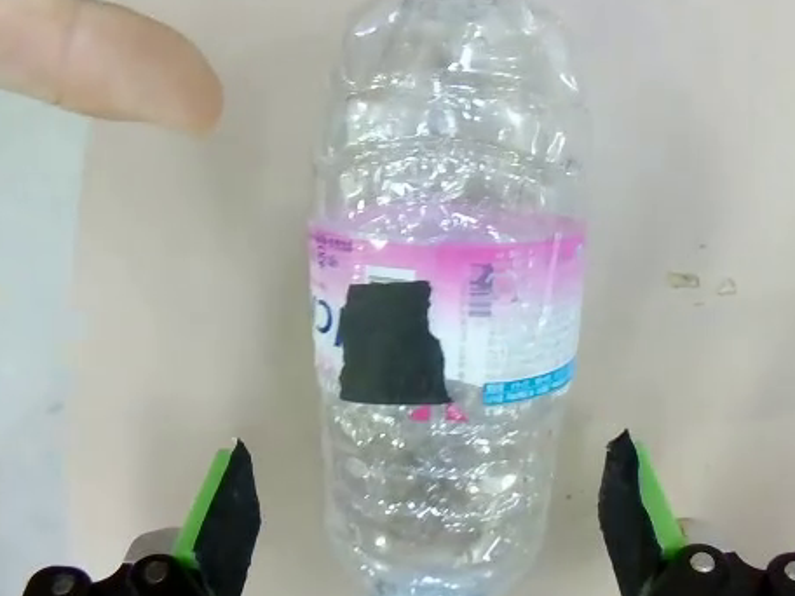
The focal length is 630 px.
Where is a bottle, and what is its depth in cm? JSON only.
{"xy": [448, 222], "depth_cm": 11.0}
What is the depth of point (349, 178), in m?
0.115
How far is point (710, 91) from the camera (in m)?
0.145
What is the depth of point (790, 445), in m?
0.168
